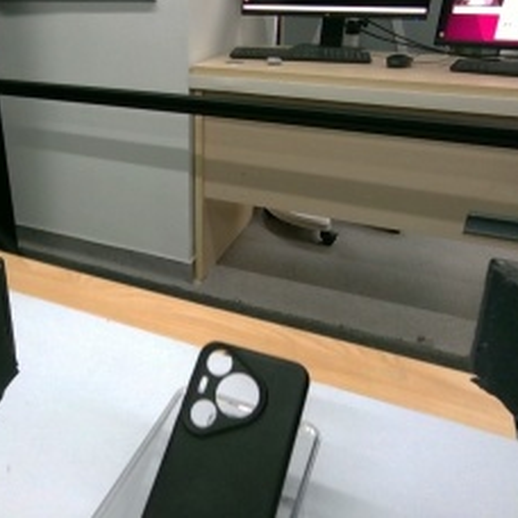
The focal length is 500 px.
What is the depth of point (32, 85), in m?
1.346
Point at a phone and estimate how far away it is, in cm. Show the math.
Position in the image: (232, 444)
Opposite edges: (173, 426), (289, 459)
Apparent size = sqrt((289 - 173)^2 + (459 - 426)^2) = 121 px
Physical size ≈ 7.6 cm
Distance = focal length * physical size / apparent size = 500 * 7.6 / 121 = 31.4 cm
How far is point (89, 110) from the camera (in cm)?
165.3
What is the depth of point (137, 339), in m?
0.511
